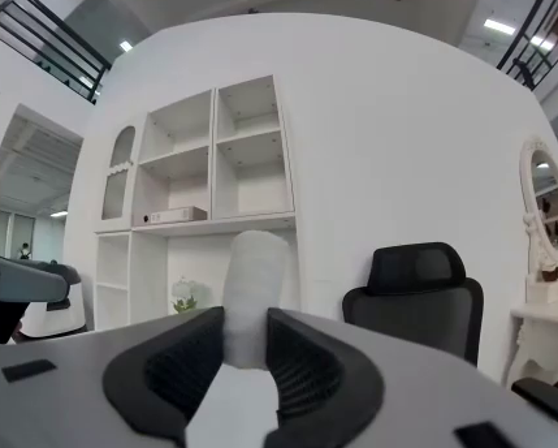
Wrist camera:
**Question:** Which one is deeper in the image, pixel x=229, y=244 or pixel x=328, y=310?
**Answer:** pixel x=229, y=244

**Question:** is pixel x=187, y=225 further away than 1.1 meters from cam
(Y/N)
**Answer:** N

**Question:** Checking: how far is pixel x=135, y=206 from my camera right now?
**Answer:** 0.75 meters

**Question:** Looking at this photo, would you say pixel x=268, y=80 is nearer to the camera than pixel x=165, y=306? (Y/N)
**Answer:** Y

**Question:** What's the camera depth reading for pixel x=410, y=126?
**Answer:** 0.84 meters

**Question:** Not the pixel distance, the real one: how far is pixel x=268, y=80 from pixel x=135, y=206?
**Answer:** 0.84 meters

